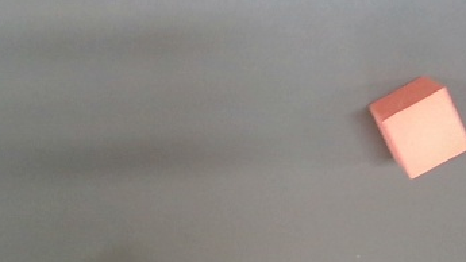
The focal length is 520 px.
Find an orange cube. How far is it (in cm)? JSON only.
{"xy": [419, 120], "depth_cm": 44.7}
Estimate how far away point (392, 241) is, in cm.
54.4
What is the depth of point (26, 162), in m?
0.487
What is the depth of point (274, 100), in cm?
49.3
